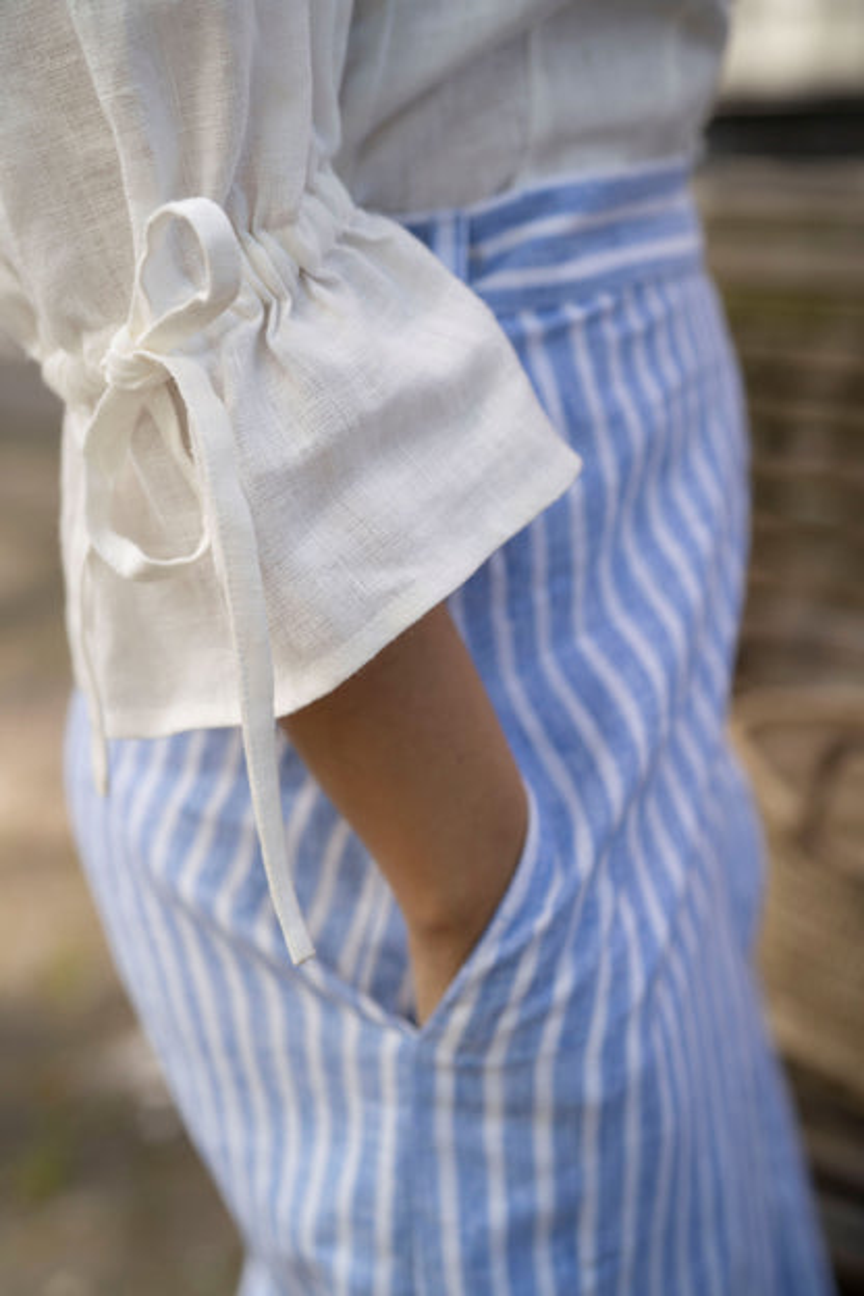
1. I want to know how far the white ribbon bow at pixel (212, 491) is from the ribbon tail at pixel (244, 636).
49 millimeters
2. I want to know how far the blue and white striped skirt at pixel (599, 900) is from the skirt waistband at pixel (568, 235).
269 millimeters
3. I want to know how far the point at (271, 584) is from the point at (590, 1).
294 millimeters
